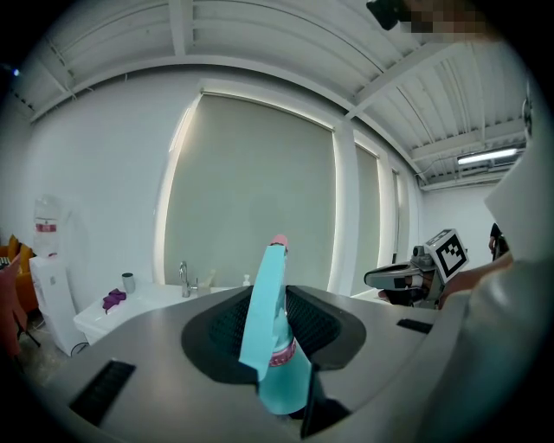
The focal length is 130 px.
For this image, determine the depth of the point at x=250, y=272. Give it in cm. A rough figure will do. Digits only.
102
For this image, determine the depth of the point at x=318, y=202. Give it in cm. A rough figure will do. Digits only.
129
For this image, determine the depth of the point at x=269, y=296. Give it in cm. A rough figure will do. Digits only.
8
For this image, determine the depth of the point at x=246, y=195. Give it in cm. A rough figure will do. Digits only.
103
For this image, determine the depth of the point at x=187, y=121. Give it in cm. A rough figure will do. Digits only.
83
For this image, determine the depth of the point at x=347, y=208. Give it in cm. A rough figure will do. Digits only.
121
